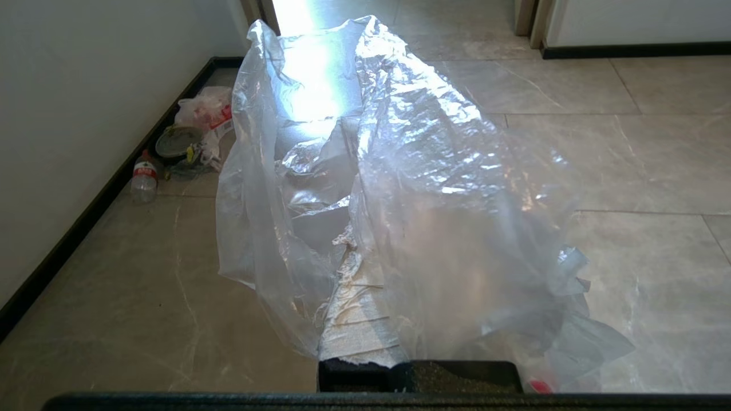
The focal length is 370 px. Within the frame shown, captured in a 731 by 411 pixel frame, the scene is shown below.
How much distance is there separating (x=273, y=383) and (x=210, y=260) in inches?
14.41

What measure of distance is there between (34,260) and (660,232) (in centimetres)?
150.6

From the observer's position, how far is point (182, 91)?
142.7 centimetres

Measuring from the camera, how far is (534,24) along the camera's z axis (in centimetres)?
145.2

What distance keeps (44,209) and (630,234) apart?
56.39 inches

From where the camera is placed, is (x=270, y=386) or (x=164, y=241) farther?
(x=164, y=241)

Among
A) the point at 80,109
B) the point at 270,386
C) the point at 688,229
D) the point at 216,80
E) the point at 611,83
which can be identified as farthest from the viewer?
the point at 216,80

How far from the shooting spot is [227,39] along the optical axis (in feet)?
5.08

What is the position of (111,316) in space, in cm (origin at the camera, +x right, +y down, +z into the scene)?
(-58.6, 25.5, 84.3)

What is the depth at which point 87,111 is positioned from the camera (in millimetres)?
1032

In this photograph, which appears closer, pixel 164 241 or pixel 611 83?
pixel 164 241

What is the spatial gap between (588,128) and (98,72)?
4.809ft

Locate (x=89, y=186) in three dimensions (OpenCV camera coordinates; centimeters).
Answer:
(-78.8, -5.5, 104.8)

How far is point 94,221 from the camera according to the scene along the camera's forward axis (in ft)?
3.45

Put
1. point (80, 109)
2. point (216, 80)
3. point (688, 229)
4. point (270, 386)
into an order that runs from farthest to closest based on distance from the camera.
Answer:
point (216, 80)
point (80, 109)
point (688, 229)
point (270, 386)

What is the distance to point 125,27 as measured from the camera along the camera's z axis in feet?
3.77

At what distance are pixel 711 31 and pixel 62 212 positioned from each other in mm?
2131

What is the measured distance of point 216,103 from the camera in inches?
49.40

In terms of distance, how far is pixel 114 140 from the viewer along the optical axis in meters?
1.12

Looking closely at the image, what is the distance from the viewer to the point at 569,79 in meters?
1.31

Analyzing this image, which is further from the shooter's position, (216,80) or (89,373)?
(216,80)

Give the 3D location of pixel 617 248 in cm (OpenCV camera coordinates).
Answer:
(57.4, 9.7, 83.2)

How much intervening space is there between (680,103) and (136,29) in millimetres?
1765
